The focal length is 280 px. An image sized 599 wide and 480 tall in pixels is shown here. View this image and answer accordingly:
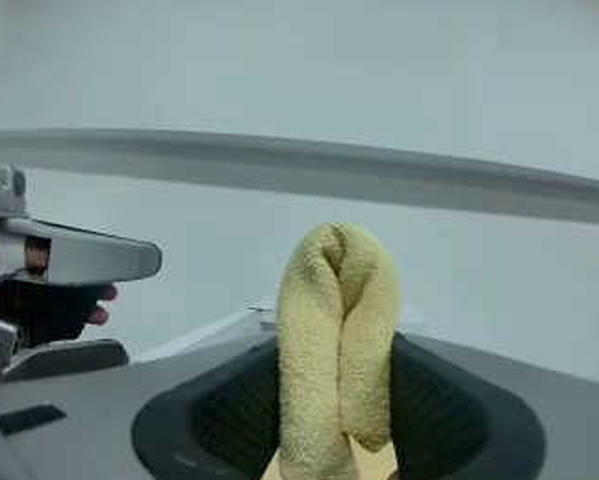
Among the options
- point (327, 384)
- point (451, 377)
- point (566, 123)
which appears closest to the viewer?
point (451, 377)

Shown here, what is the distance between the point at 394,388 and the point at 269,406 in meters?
0.044

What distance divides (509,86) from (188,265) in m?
1.402

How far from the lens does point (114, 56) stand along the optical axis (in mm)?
908

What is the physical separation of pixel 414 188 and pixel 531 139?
487 millimetres

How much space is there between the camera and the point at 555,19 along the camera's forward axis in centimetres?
74.2

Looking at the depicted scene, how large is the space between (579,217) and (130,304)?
1.952m

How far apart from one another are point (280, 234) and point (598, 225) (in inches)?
57.15

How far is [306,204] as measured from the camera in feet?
3.281

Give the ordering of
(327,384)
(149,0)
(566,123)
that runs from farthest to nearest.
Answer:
(149,0) → (566,123) → (327,384)

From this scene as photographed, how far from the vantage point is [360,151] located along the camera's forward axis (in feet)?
2.870

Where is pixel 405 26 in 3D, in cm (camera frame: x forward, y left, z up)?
(80.9, -38.4, 79.5)

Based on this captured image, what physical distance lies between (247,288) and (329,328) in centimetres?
95.6

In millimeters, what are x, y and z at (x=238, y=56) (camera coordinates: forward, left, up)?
(859, 236, 640)

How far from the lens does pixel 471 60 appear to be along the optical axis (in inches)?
30.97

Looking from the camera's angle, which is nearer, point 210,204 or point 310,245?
point 310,245

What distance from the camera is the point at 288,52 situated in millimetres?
843

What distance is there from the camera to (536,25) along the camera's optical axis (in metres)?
0.755

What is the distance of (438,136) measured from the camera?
0.800 metres

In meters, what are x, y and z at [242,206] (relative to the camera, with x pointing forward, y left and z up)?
(1.020, 0.212, 0.119)

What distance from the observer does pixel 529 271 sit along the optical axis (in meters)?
0.924

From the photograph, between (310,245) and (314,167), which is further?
(314,167)

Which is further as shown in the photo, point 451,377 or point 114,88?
point 114,88
